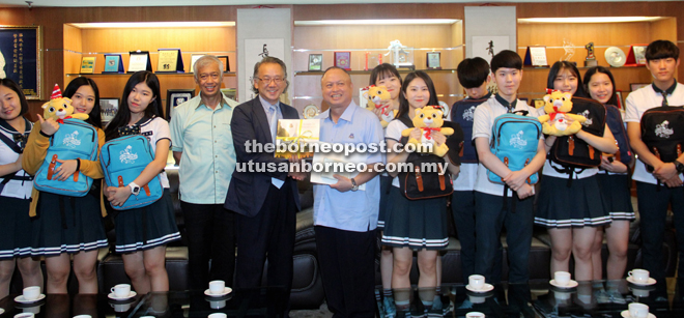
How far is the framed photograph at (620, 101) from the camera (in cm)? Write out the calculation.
Endpoints: (618, 90), (621, 109)
Actual size ≈ 20.4 cm
Size in pixels = sqrt((621 - 618)^2 + (109 - 90)^2) = 19 px
Focal length ≈ 500 px
Distance from the camera = focal length * actual size / size in pixels = 500 * 20.4 / 19 = 536.8 cm
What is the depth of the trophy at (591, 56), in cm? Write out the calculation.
Endpoints: (586, 44), (591, 67)
Actual size ≈ 24.6 cm
Size in pixels = sqrt((591 - 586)^2 + (67 - 44)^2) = 24 px
Distance from the camera = focal length * actual size / size in pixels = 500 * 24.6 / 24 = 512.5 cm
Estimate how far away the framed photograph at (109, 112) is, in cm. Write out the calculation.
Endpoints: (105, 98), (105, 126)
Actual size ≈ 29.4 cm
Size in pixels = 126 - 98 = 28 px
Distance from the camera = focal length * actual size / size in pixels = 500 * 29.4 / 28 = 525.0 cm
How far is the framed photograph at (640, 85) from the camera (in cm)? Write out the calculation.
Endpoints: (629, 90), (649, 83)
Actual size ≈ 22.3 cm
Size in pixels = sqrt((649 - 629)^2 + (90 - 83)^2) = 21 px
Distance from the camera = focal length * actual size / size in pixels = 500 * 22.3 / 21 = 531.0 cm
